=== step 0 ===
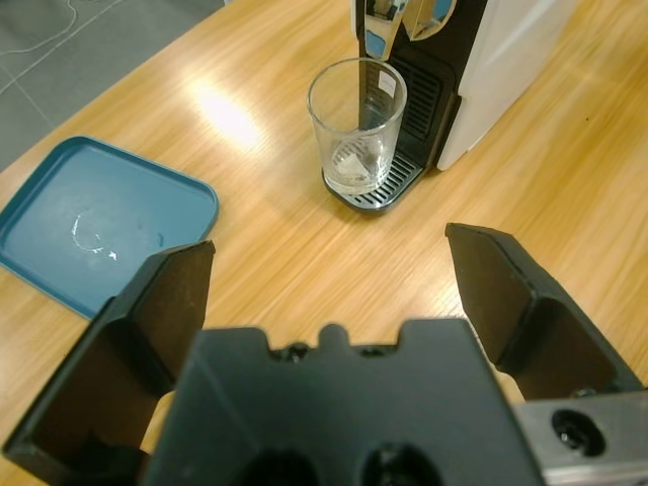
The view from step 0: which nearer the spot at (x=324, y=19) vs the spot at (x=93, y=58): the spot at (x=324, y=19)
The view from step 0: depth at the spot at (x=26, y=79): 1589 millimeters
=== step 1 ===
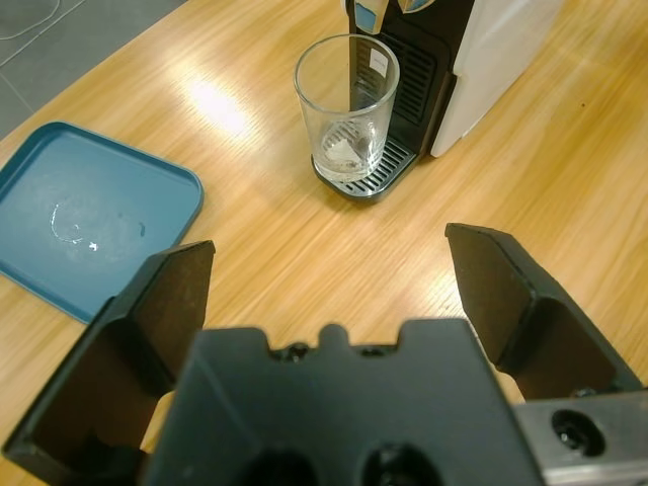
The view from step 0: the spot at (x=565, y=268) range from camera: 271 millimeters
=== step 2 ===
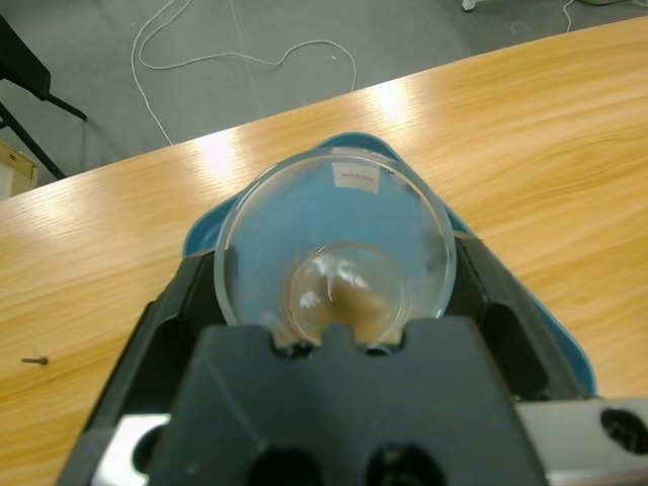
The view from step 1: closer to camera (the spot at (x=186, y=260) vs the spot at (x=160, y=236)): the spot at (x=186, y=260)
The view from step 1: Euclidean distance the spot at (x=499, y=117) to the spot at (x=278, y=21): 300 millimeters
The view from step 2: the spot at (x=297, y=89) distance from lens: 1245 millimeters
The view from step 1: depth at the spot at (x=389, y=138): 291 millimeters
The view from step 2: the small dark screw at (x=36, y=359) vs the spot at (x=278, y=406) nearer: the spot at (x=278, y=406)
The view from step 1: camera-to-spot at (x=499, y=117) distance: 316 millimeters
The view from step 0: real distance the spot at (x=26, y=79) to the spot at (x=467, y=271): 2513 millimeters
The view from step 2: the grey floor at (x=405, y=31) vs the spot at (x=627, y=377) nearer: the spot at (x=627, y=377)
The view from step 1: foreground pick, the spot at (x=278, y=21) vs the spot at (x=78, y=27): the spot at (x=278, y=21)
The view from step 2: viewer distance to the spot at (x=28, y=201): 246 millimeters
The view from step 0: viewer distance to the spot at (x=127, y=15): 1706 millimeters
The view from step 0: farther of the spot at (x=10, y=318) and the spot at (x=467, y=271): the spot at (x=10, y=318)
